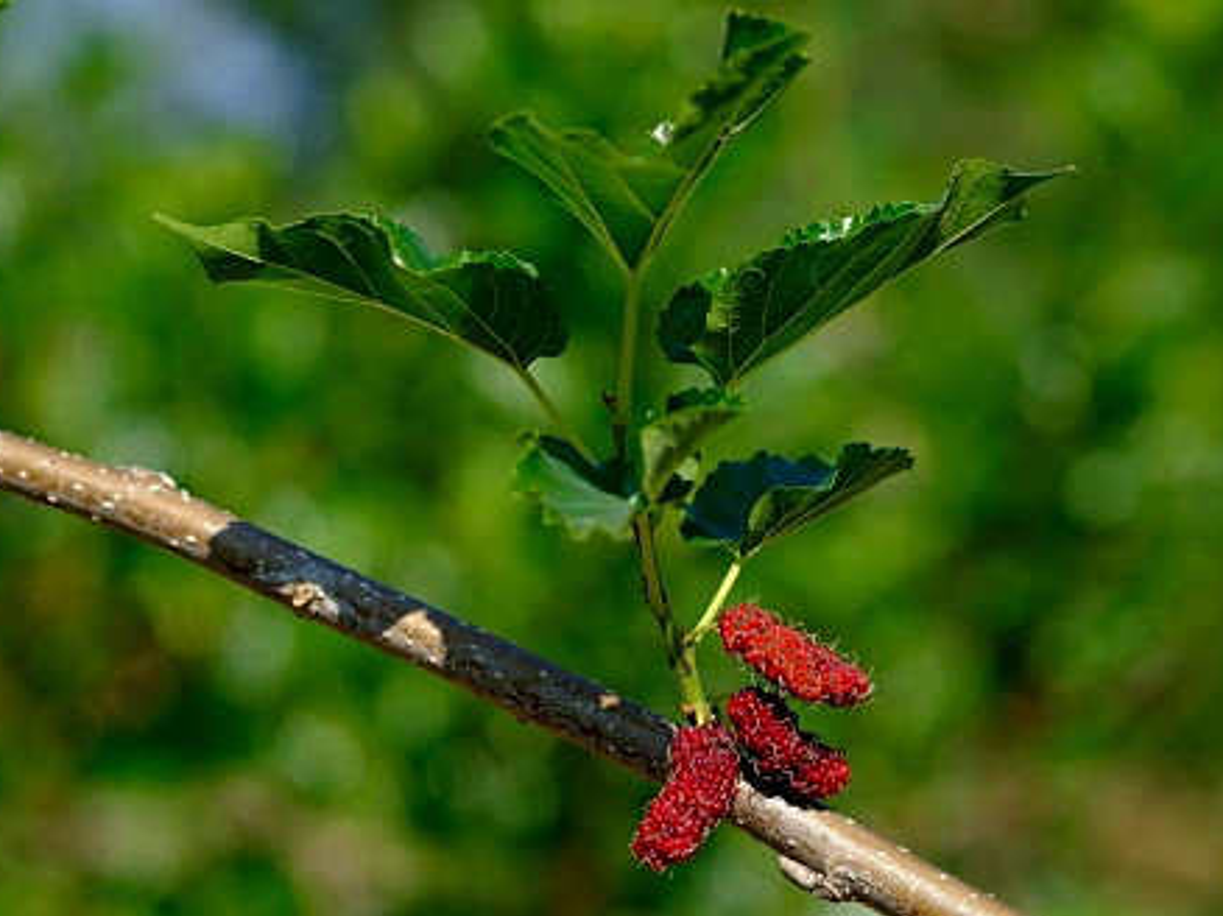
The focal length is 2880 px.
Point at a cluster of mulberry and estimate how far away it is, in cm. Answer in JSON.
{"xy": [752, 738], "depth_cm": 38.8}
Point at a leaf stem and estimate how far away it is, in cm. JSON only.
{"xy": [668, 624], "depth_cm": 39.5}
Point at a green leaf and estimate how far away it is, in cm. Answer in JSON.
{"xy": [392, 277], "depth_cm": 37.1}
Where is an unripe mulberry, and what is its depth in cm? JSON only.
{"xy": [791, 657], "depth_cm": 39.2}
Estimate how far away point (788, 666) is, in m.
0.391
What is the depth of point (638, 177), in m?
0.356
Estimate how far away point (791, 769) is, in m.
0.388
